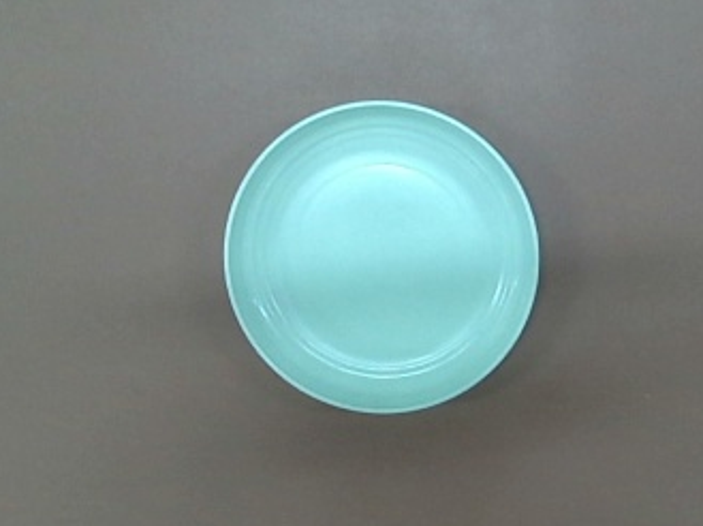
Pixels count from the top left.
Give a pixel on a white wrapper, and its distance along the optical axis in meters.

This image doesn't seem to have a white wrapper in it.

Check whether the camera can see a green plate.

yes

